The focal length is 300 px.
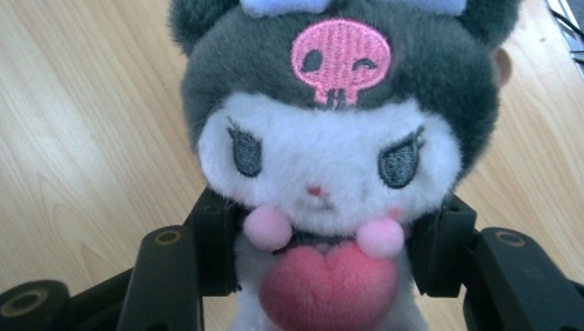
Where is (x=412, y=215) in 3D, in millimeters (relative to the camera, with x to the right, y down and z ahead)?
(30, 12, 73)

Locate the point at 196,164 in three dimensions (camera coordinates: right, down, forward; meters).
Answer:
(-0.086, 0.000, 0.270)

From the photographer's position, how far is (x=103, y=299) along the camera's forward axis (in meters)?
0.06

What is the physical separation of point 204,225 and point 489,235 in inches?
2.66

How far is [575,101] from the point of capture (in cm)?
30.0

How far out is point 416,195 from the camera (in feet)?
0.23

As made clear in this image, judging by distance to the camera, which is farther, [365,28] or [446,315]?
[446,315]

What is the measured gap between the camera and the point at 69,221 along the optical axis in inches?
10.38

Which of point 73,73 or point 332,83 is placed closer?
point 332,83

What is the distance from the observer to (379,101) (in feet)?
0.21

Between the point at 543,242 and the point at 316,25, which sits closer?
the point at 316,25

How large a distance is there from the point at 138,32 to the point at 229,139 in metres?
0.26

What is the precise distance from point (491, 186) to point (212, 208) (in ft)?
1.01

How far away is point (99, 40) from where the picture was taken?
0.860 ft

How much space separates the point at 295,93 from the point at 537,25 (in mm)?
357

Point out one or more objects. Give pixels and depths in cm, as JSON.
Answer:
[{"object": "plush toy", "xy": [324, 159], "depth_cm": 6.7}]

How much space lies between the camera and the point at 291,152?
6.7cm

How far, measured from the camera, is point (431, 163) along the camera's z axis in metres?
0.07
